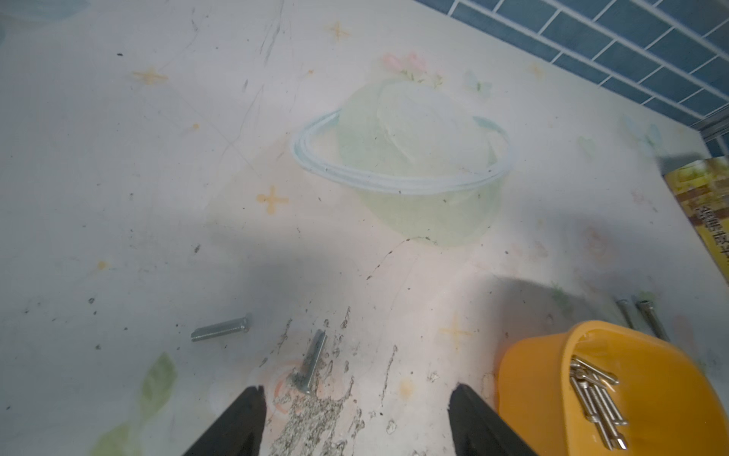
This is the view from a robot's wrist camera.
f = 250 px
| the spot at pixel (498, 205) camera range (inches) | 11.1 |
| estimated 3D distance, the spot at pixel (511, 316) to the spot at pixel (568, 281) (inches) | 3.9 |
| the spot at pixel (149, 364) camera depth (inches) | 5.9 |
